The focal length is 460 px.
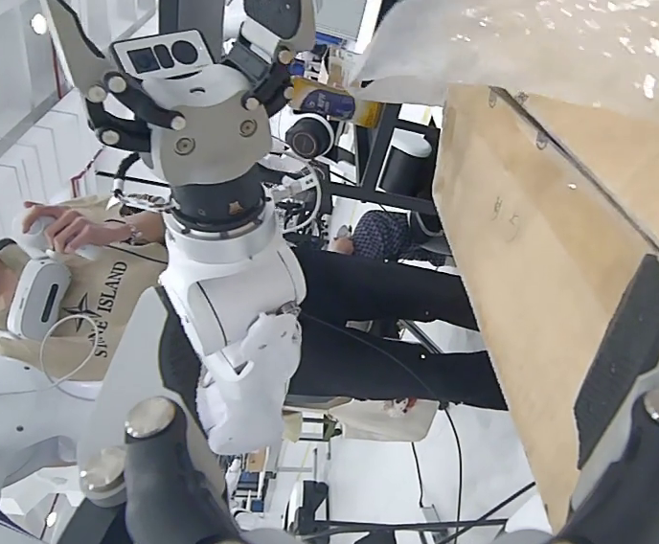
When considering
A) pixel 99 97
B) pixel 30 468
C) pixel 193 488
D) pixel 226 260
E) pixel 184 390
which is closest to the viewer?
pixel 193 488

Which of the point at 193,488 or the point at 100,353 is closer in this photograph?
the point at 193,488

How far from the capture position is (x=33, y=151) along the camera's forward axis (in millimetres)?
4465

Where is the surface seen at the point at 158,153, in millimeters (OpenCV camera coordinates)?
(-94, -62, 267)

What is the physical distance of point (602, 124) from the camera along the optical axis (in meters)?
0.134

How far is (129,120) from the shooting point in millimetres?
262

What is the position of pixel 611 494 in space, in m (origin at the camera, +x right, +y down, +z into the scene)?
(0.039, 0.033, 0.061)

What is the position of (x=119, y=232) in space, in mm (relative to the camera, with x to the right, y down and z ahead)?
(-407, -70, 972)

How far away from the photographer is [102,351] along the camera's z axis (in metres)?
0.918

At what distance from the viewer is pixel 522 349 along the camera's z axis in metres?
0.196

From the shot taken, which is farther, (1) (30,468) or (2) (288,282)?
(1) (30,468)

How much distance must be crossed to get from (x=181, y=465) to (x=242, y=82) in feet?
0.779

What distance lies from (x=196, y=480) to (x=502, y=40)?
0.184 m

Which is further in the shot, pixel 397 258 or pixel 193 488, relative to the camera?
pixel 397 258

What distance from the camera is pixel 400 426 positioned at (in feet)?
4.174

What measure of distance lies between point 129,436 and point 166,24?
26.60 inches

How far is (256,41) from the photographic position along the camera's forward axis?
271mm

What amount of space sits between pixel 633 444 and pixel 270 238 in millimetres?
291

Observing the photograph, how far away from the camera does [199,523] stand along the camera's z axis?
0.071 m

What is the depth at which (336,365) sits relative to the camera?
0.914m

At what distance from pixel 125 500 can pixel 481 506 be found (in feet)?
4.470

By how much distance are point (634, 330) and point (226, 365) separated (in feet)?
1.090

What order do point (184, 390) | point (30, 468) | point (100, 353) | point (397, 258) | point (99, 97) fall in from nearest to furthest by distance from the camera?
point (184, 390), point (99, 97), point (30, 468), point (100, 353), point (397, 258)
